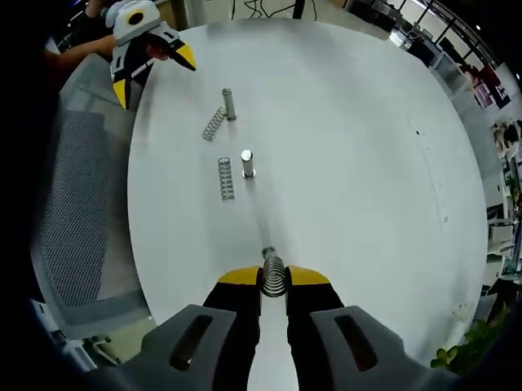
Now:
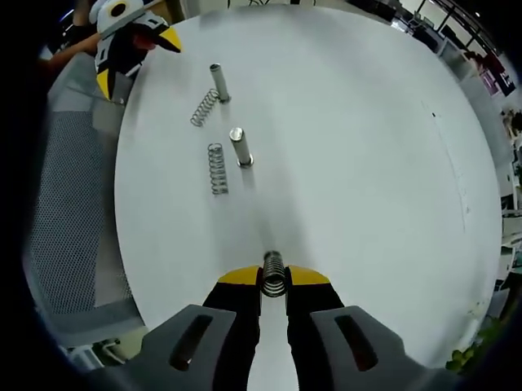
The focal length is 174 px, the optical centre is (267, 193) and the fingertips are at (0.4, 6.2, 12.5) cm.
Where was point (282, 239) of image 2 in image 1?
[279, 243]
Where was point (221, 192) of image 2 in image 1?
[228, 198]
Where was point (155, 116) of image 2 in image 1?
[167, 127]
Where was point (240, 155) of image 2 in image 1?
[245, 169]
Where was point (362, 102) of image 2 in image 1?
[351, 121]
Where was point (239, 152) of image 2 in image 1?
[245, 167]
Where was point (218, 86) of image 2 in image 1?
[227, 107]
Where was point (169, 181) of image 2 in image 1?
[182, 187]
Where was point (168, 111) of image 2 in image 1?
[180, 123]
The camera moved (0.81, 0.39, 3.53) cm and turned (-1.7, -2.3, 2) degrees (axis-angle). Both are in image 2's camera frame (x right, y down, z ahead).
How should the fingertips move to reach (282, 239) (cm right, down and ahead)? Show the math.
In image 1: (279, 243)
Lens distortion: small
Without the rotation = (279, 243) rotated by (1.7, 2.3, -2) degrees = (288, 237)
Disparity in x = 288 - 282 = 6 px, too small to triangulate
Estimated depth ≈ 15.8 cm
Right of the camera = (x - centre x) × depth / focal length = (282 - 267) × 15.8 / 174 = 1.4 cm
Down from the camera = (y - centre y) × depth / focal length = (239 - 193) × 15.8 / 174 = 4.2 cm
From the fingertips = (right, down, depth) - fingertips = (1.4, 4.2, 15.8) - (0.4, 6.2, 12.5) = (1.0, -2.0, 3.3) cm
Between the fingers? no
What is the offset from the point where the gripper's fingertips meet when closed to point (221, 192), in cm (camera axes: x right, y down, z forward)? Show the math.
In image 1: (228, 198)
Lens distortion: too large to triangulate
Estimated depth ≈ 16.7 cm
Right of the camera ≈ -4.6 cm
Down from the camera ≈ -0.1 cm
From the fingertips = (right, down, depth) - fingertips = (-4.6, -0.1, 16.7) - (0.4, 6.2, 12.5) = (-5.0, -6.3, 4.2) cm
Between the fingers? no
